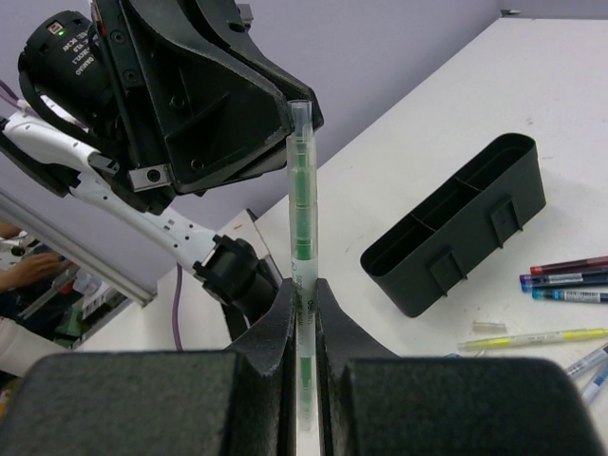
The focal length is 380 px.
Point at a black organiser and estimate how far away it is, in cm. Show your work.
Pixel: (456, 223)
Edges: (384, 291), (537, 160)
Size in the image = √((537 - 384)² + (291 - 160)²) = 201 px
True size ≈ 22.7 cm
Depth = focal length × true size / size in the image = 380 × 22.7 / 201 = 42.9 cm
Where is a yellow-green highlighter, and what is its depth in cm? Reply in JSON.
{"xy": [532, 338], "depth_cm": 37.5}
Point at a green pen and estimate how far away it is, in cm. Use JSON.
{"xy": [301, 190], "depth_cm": 12.6}
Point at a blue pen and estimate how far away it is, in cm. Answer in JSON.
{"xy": [539, 286], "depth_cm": 40.2}
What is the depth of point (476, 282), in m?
0.453
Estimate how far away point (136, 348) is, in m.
0.747
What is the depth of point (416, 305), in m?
0.454
